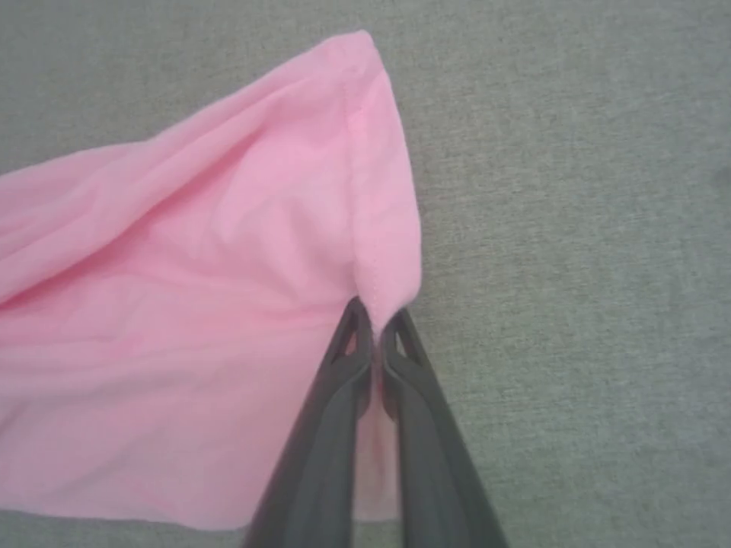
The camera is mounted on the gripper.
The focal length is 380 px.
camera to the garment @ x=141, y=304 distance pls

0.152 meters.

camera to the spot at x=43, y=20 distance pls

0.197 meters.

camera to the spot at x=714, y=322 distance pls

0.118 meters.

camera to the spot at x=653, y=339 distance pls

0.120 meters.

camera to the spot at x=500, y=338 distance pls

0.124 meters.

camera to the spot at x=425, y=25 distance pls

0.155 meters.

